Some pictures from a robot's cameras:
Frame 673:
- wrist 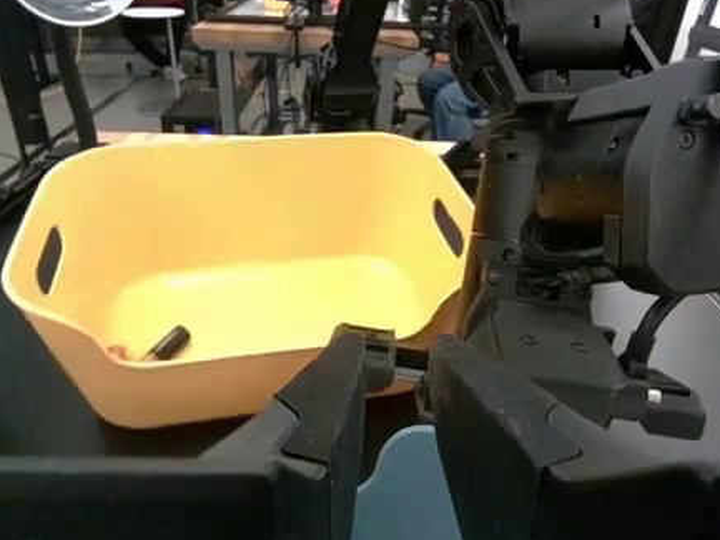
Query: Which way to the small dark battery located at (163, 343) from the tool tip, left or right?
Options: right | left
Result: left
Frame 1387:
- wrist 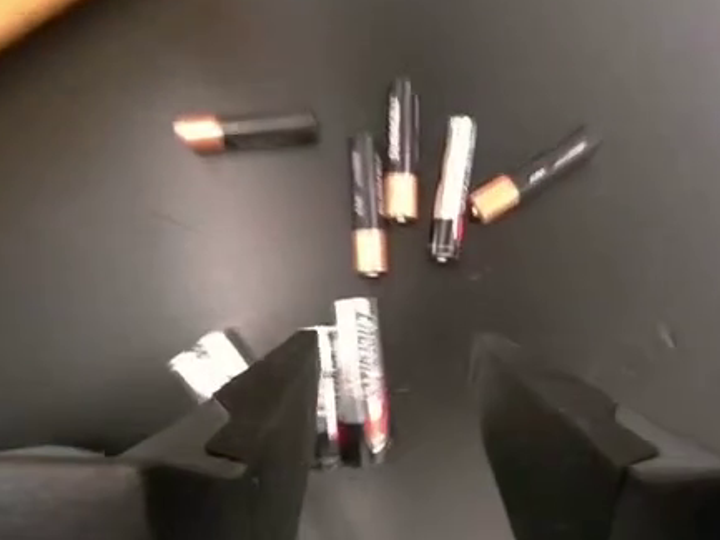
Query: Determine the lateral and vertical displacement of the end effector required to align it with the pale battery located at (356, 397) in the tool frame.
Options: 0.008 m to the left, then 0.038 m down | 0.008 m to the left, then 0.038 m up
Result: 0.008 m to the left, then 0.038 m down
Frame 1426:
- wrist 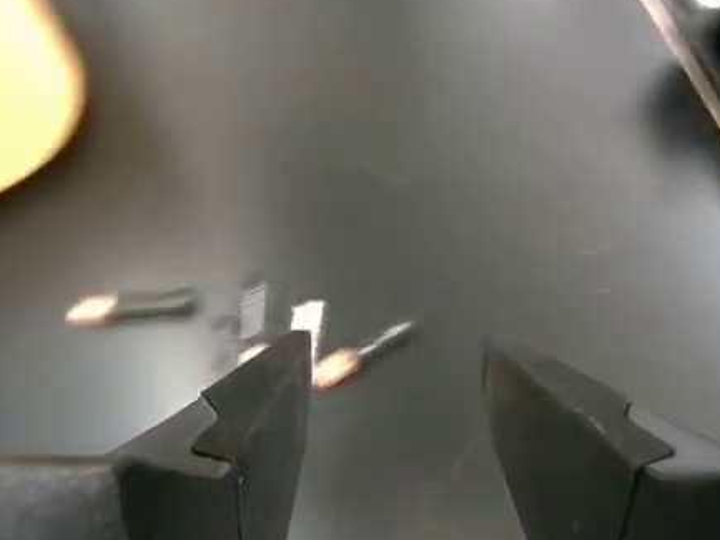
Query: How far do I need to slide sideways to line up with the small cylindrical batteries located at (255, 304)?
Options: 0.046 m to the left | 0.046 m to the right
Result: 0.046 m to the left
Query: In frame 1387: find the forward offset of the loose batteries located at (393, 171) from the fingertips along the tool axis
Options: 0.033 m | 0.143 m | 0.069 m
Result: 0.069 m
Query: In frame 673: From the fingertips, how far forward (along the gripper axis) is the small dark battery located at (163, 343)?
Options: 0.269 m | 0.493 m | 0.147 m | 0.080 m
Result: 0.269 m
